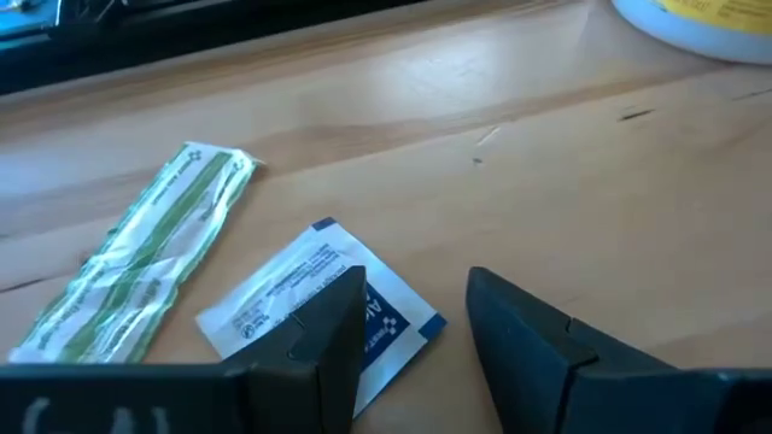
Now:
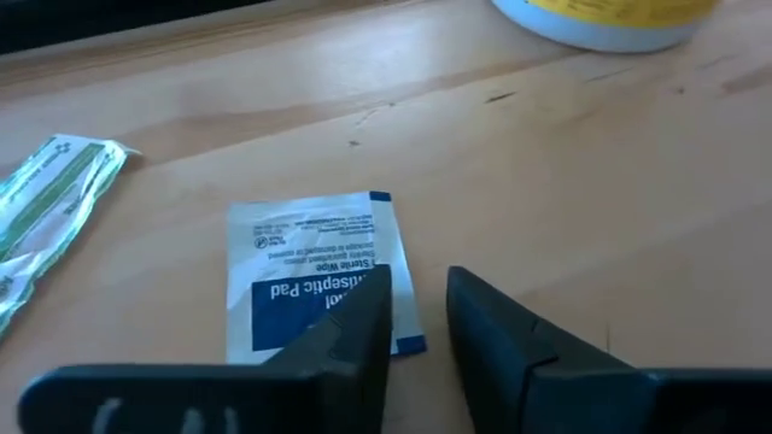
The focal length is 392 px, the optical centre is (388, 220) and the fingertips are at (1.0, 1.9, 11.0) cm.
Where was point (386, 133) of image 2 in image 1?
[510, 150]
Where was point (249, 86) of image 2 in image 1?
[368, 97]
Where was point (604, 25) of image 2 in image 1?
[759, 35]
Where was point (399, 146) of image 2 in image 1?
[525, 165]
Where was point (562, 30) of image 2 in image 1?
[706, 42]
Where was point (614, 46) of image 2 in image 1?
[768, 58]
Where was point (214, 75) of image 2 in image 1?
[333, 85]
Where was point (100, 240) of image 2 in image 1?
[234, 247]
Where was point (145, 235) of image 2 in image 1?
[273, 245]
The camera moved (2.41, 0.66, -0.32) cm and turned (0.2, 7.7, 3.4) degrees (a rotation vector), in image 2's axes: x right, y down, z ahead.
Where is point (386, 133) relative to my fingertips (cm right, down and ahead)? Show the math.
Same point in image 1: (510, 150)
Lens distortion: small
With the camera's turn undone = (510, 150) rotated by (-0.2, -7.7, -3.4) degrees = (450, 148)
Parallax in x = 450 − 386 = 64 px
Pixels from centre = 450 − 388 = 62 px
Depth = (focal length × move right − pixels from centre × move ahead) / parallax = (392 × 2.41 − 62 × (-0.32)) / 64 = (944.72 − (-19.84)) / 64 = 964.56 / 64 = 15.1 cm
Right of the camera = (x − centre x) × depth / focal length = (386 − 388) × 15.1 / 392 = -0.1 cm
Down from the camera = (y − centre y) × depth / focal length = (133 − 220) × 15.1 / 392 = -3.4 cm
Offset = (right, down, depth) − fingertips = (-0.1, -3.4, 15.1) − (1.0, 1.9, 11.0) = (-1.1, -5.3, 4.1) cm
Between the fingers? no
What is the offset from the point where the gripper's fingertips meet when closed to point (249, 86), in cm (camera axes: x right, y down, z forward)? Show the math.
Same point in image 1: (368, 97)
Lens distortion: small
With the camera's turn undone = (368, 97) rotated by (-0.2, -7.7, -3.4) degrees = (307, 99)
Parallax in x = 307 − 249 = 58 px
Pixels from centre = 307 − 388 = -81 px
Depth = (focal length × move right − pixels from centre × move ahead) / parallax = (392 × 2.41 − (-81) × (-0.32)) / 58 = (944.72 − 25.92) / 58 = 918.8 / 58 = 15.8 cm
Right of the camera = (x − centre x) × depth / focal length = (249 − 388) × 15.8 / 392 = -5.6 cm
Down from the camera = (y − centre y) × depth / focal length = (86 − 220) × 15.8 / 392 = -5.4 cm
Offset = (right, down, depth) − fingertips = (-5.6, -5.4, 15.8) − (1.0, 1.9, 11.0) = (-6.6, -7.3, 4.8) cm
Between the fingers? no
